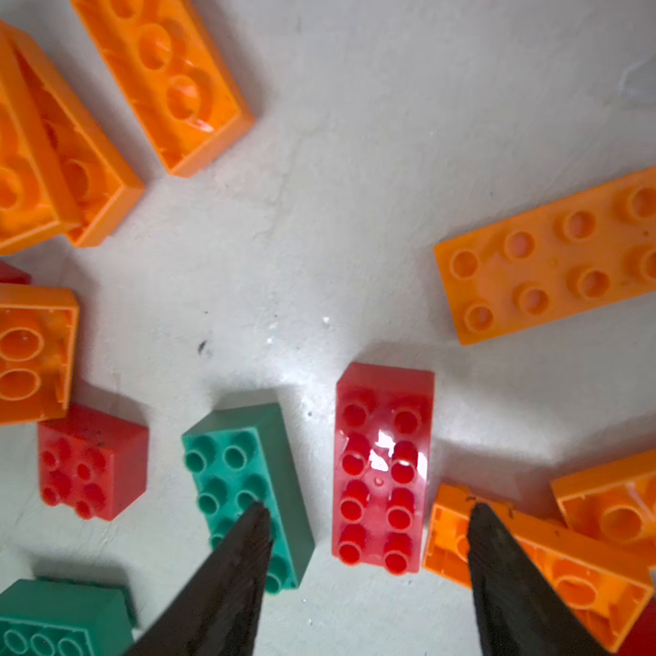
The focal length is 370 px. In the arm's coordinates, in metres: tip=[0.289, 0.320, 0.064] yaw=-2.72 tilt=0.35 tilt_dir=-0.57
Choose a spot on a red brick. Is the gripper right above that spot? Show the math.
Red brick: at (381, 465)
Spot straight below the gripper: (383, 467)
Offset right in the image ≈ -0.001 m
Offset up in the image ≈ 0.000 m
Image right, in the arm's axes = (cos(yaw), sin(yaw)) = (cos(-2.72), sin(-2.72)) = (-0.912, -0.409)
Image up, in the arm's axes = (-sin(yaw), cos(yaw)) = (0.409, -0.912)
Move = offset right × image right + offset up × image up = -0.001 × (-0.912, -0.409) + 0.000 × (0.409, -0.912) = (0.001, 0.000) m
New position = tip + move = (0.289, 0.320) + (0.001, 0.000) = (0.290, 0.320) m
Distance to move = √(0.001² + 0.000²) = 0.001 m
Lined up (within 0.02 m)? 0.001 < 0.02, so yes
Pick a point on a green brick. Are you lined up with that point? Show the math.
Green brick: at (241, 472)
Spot straight below the gripper: (383, 467)
Offset right in the image ≈ -0.053 m
Offset up in the image ≈ -0.007 m
Image right, in the arm's axes = (cos(yaw), sin(yaw)) = (cos(-2.72), sin(-2.72)) = (-0.912, -0.409)
Image up, in the arm's axes = (-sin(yaw), cos(yaw)) = (0.409, -0.912)
Move = offset right × image right + offset up × image up = -0.053 × (-0.912, -0.409) + (-0.007) × (0.409, -0.912) = (0.045, 0.028) m
New position = tip + move = (0.289, 0.320) + (0.045, 0.028) = (0.334, 0.348) m
Distance to move = √(0.045² + 0.028²) = 0.053 m
Lined up (within 0.02 m)? 0.053 ≥ 0.02, so no
